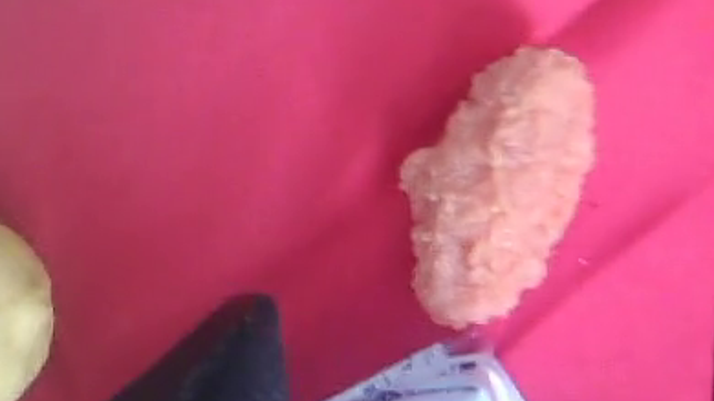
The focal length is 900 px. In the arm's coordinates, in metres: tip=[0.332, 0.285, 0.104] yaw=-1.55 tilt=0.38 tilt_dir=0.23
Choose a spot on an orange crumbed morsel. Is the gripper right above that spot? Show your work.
Orange crumbed morsel: at (502, 187)
Spot straight below the gripper: (517, 249)
Offset right in the image ≈ -0.004 m
Offset up in the image ≈ 0.014 m
Image right, in the arm's axes = (cos(yaw), sin(yaw)) = (cos(-1.55), sin(-1.55)) = (0.021, -1.000)
Image up, in the arm's axes = (-sin(yaw), cos(yaw)) = (1.000, 0.021)
Move = offset right × image right + offset up × image up = -0.004 × (0.021, -1.000) + 0.014 × (1.000, 0.021) = (0.014, 0.004) m
New position = tip + move = (0.332, 0.285) + (0.014, 0.004) = (0.346, 0.289) m
Length of the move = √(0.014² + 0.004²) = 0.015 m
Lined up (within 0.02 m)? 0.015 < 0.02, so yes
